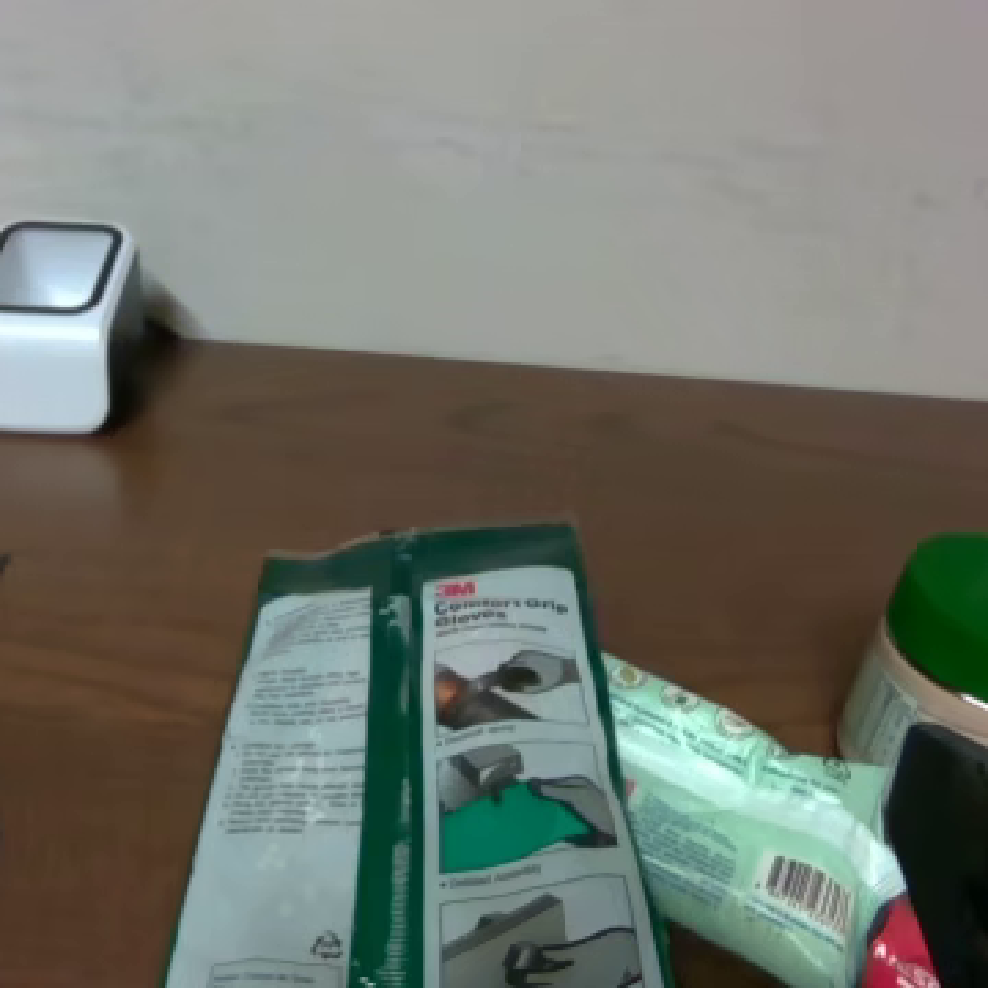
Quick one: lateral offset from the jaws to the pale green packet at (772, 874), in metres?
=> right by 0.099 metres
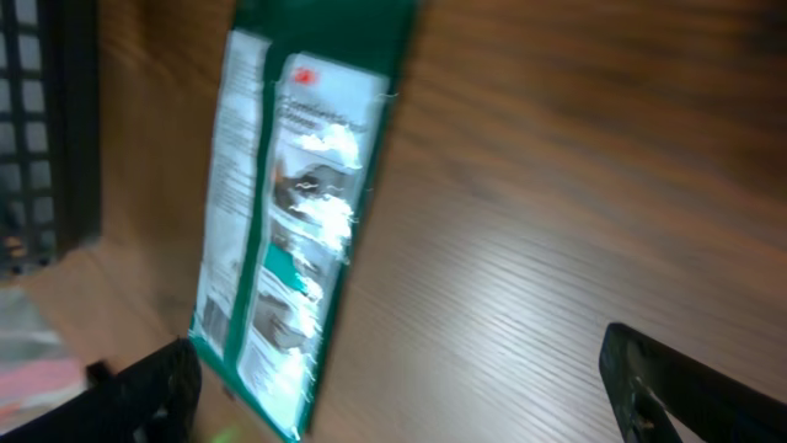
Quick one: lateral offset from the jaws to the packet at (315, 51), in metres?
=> left by 0.040 metres
